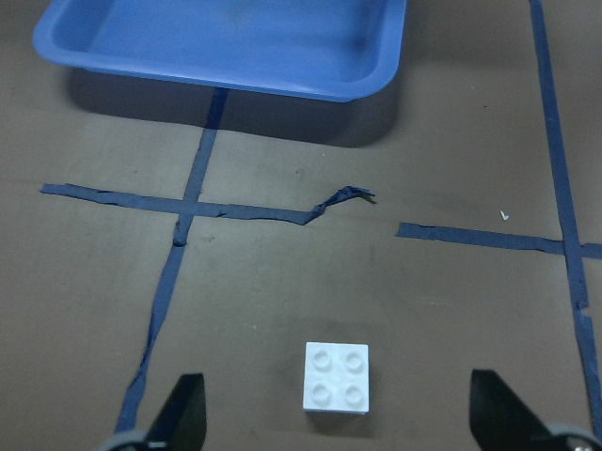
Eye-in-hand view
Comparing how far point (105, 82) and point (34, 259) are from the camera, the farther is point (105, 82).
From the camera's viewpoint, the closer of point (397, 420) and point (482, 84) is point (397, 420).
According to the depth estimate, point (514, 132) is 30.3 centimetres from the camera.
